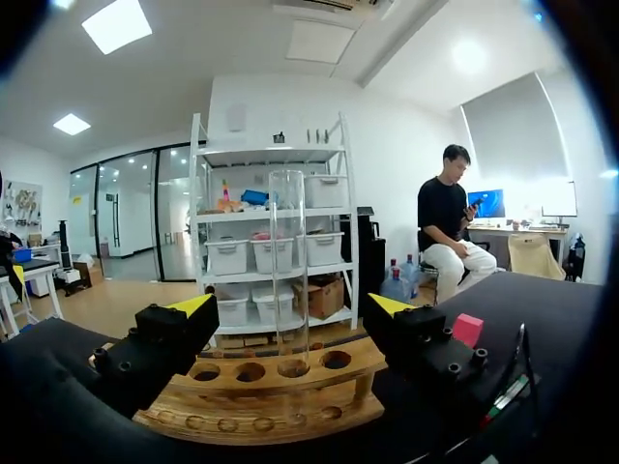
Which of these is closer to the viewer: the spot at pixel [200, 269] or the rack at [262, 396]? The rack at [262, 396]
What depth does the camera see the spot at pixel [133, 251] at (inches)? 113.9 in
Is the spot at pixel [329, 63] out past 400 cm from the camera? No
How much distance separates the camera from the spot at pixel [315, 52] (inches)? 58.0 in
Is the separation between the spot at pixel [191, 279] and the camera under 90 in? No
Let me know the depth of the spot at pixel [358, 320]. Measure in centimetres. 160.5 cm
